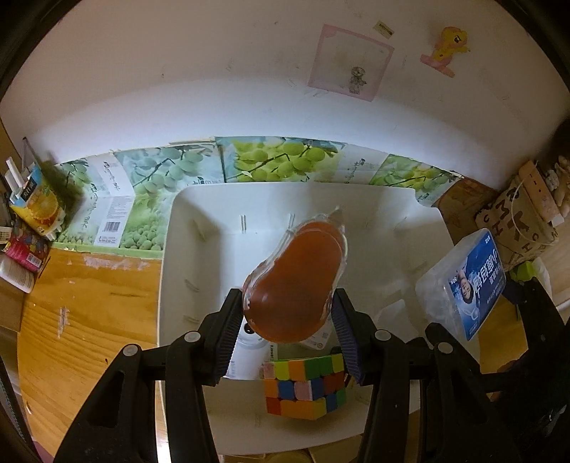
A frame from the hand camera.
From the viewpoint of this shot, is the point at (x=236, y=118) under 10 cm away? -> no
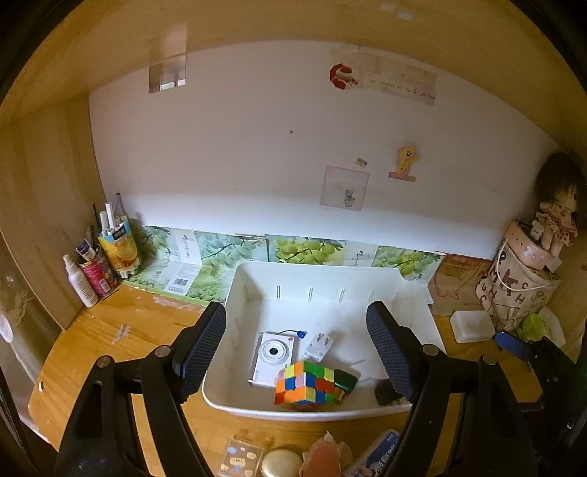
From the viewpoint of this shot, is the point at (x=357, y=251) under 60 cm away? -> yes
